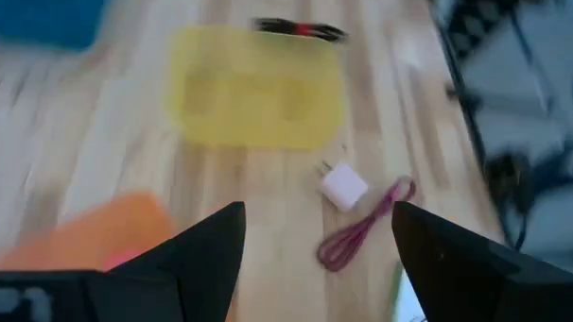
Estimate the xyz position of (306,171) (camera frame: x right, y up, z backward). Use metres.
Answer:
(0.024, -0.012, -0.364)

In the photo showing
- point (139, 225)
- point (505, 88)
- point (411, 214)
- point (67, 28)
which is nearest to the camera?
point (411, 214)

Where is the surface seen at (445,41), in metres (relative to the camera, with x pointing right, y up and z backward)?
(0.278, 0.210, -0.524)

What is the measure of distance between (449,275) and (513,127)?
0.478 metres

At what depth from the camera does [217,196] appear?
332 mm

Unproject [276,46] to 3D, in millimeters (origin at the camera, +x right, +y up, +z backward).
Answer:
(-12, 138, -369)

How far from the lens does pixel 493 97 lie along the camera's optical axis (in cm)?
46.9

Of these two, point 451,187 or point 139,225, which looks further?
point 451,187

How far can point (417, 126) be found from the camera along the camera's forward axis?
0.427 metres

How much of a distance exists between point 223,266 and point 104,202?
280 millimetres

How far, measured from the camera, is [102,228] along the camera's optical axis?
0.297 m

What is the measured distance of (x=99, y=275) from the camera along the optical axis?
0.131ft

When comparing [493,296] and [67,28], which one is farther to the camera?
[67,28]

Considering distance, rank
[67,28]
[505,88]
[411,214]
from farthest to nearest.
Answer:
[505,88] > [67,28] > [411,214]

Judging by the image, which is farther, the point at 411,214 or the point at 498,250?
the point at 411,214

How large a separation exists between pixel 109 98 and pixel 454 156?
0.447 m

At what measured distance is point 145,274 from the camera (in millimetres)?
58

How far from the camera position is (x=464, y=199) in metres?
0.385

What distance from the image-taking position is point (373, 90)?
0.442 metres

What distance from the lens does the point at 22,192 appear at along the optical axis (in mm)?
299

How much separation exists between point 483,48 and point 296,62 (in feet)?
1.191

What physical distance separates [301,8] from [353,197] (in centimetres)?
32.9

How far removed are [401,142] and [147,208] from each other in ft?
1.051
